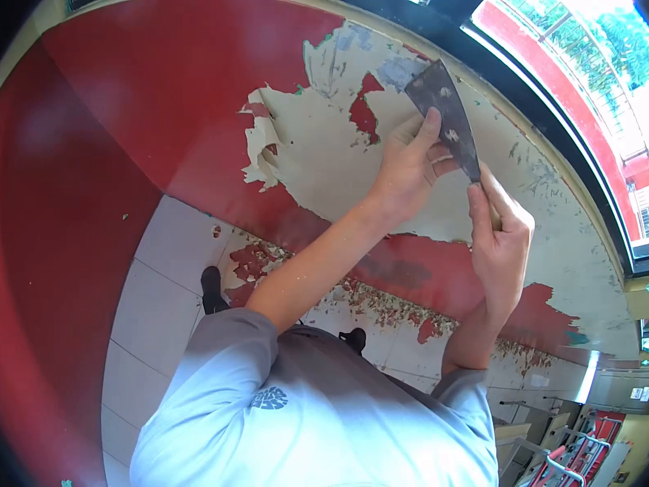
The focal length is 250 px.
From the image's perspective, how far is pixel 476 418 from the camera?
22.8cm

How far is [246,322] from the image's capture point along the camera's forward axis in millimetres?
286

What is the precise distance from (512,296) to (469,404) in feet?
0.59

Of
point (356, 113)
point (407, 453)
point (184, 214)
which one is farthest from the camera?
point (184, 214)

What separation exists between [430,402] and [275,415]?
0.24 metres

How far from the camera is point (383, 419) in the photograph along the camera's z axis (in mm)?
218

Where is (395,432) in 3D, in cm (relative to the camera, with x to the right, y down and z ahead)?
(7.2, 19.9, 19.8)

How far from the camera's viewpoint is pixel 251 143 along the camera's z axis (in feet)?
1.22

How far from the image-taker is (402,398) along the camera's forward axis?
10.94 inches

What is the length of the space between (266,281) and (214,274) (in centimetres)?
113.6

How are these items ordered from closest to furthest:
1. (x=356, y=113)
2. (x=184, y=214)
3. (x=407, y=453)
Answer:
(x=407, y=453), (x=356, y=113), (x=184, y=214)

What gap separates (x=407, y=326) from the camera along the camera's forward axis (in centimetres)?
151.2

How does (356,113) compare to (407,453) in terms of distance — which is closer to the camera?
(407,453)

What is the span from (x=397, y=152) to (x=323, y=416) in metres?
0.28

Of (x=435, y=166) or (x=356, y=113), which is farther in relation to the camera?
(x=356, y=113)

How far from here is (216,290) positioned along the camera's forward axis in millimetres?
1282

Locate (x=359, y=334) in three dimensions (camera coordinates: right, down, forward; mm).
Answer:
(212, 556, 1434)

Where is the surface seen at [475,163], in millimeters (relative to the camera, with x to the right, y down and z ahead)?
(140, -75, 192)

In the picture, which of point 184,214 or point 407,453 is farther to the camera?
point 184,214

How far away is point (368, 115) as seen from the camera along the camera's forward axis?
28.0 cm

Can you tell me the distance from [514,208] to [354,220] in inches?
6.53

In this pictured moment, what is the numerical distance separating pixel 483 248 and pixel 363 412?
0.21 metres

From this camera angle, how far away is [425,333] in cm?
150.7
